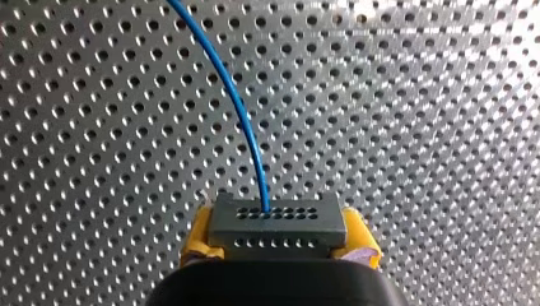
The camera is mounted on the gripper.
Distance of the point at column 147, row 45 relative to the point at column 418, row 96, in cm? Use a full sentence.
distance from the point at column 418, row 96 to the point at column 147, row 45 is roughly 22.9 cm
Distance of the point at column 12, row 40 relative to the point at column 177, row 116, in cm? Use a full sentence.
distance from the point at column 177, row 116 to the point at column 12, row 40 is roughly 12.7 cm
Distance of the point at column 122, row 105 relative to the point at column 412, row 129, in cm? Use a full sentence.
distance from the point at column 412, row 129 to the point at column 122, row 105 is roughly 24.9 cm
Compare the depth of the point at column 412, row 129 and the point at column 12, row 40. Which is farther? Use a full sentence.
Ranking the point at column 412, row 129 and the point at column 12, row 40 by depth, the farther comes out as the point at column 412, row 129.
